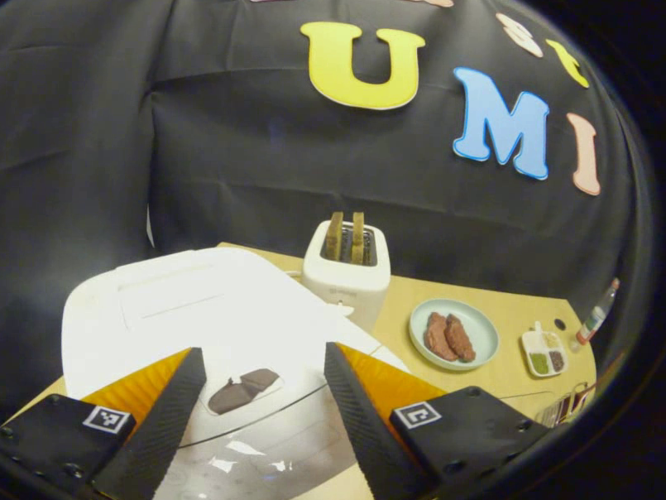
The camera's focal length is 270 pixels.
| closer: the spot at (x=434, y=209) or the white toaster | white toaster |
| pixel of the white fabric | Not in view. |
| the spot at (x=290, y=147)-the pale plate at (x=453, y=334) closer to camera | pale plate at (x=453, y=334) |
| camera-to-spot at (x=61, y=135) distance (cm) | 35.0 |
